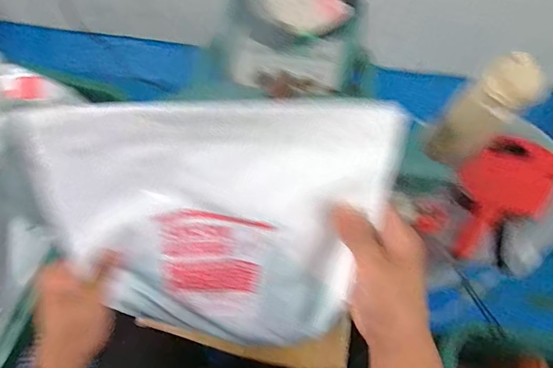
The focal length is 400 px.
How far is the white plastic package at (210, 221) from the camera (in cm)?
32.5
